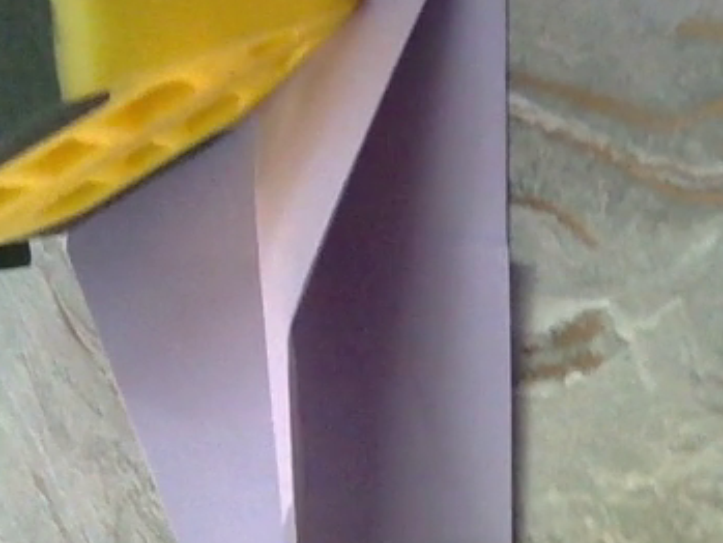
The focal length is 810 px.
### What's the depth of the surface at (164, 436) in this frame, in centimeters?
15.1 centimeters

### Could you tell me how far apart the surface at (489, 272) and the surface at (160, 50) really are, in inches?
1.7 inches

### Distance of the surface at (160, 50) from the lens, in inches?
3.3 inches

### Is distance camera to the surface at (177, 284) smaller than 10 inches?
yes

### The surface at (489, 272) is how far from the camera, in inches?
3.5 inches

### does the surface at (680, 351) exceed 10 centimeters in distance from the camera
no

